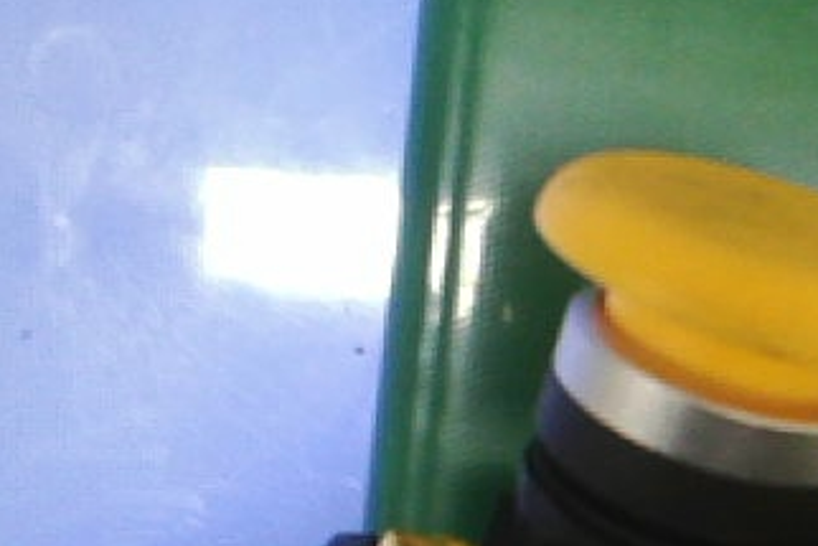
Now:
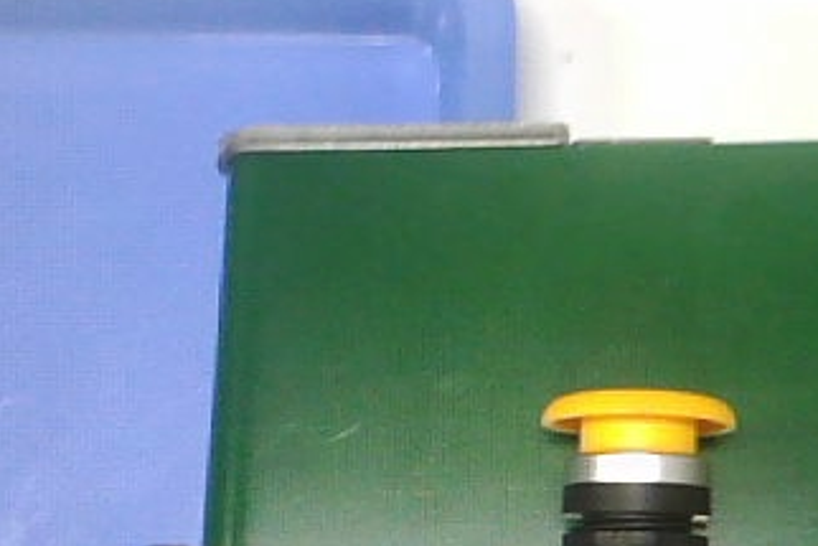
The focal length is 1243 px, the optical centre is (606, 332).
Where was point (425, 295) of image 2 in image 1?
[787, 21]
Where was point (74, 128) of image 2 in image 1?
out of view
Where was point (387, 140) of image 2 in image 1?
out of view
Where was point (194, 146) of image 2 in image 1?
out of view
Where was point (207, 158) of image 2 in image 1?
out of view
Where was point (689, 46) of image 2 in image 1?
out of view
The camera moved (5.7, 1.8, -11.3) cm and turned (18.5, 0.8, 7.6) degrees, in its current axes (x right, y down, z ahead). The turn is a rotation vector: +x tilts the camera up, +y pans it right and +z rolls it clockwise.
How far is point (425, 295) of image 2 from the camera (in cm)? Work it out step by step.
Same point in image 1: (787, 21)
Lens distortion: small
With the camera's turn undone = (787, 21) rotated by (-18.5, -0.8, -7.6) degrees = (749, 409)
Shift in x = 749 - 425 = 324 px
Pixels from centre = 749 - 606 = 143 px
Depth = (focal length * move right - pixels from centre * move ahead) / shift = (1243 * 5.7 - 143 * (-11.3)) / 324 = (7085.1 - (-1615.9)) / 324 = 8701 / 324 = 26.9 cm
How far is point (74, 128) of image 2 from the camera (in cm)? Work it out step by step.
Same point in image 1: out of view, so can't triangulate
Depth ~ 35.1 cm
